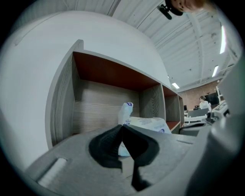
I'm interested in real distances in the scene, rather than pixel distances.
Measured point to point, point (113, 116) and point (126, 44) are 555 millimeters apart.
When point (150, 73) and point (93, 51) are compared by distance to the camera, the closer is point (93, 51).
Along the camera's viewing axis, point (126, 44) is 384 millimeters out.
Point (104, 87) lies at roughly 233 millimeters from the camera.
